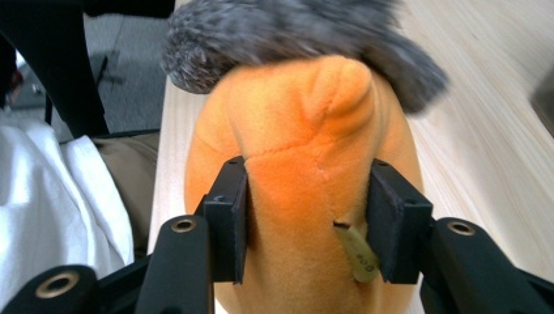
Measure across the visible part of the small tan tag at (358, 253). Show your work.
True span ≈ 1.8 cm
Edges: (350, 225), (367, 281)
Apparent span = √((367 − 350)² + (281 − 225)²) = 59 px
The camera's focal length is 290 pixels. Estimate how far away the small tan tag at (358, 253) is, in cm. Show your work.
Depth = focal length × true span / apparent span = 290 × 1.8 / 59 = 8.8 cm
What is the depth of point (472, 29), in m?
0.336
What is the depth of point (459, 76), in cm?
28.8
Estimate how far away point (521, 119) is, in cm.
25.5
